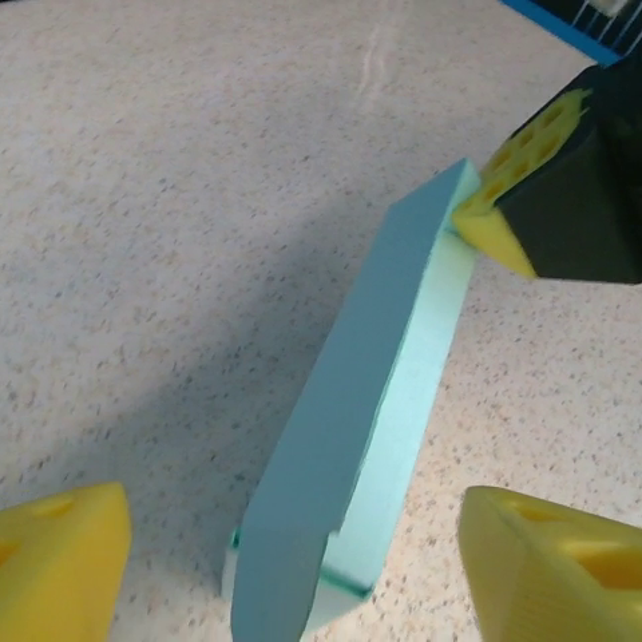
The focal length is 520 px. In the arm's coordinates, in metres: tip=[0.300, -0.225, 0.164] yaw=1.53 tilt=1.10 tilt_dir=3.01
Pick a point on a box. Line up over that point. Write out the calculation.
Box: pixel (353, 443)
Going straight down, the gripper lands at: (253, 572)
Error right in the image ≈ 0.025 m
Error up in the image ≈ 0.032 m
Image right, in the arm's axes = (cos(yaw), sin(yaw)) = (cos(1.53), sin(1.53)) = (0.041, 0.999)
Image up, in the arm's axes = (-sin(yaw), cos(yaw)) = (-0.999, 0.041)
Move = error right × image right + error up × image up = 0.025 × (0.041, 0.999) + 0.032 × (-0.999, 0.041) = (-0.031, 0.026) m
New position = tip + move = (0.300, -0.225) + (-0.031, 0.026) = (0.269, -0.199) m
Length of the move = √((-0.031)² + 0.026²) = 0.040 m
Already lined up (within 0.02 m)? 0.040 ≥ 0.02, so no
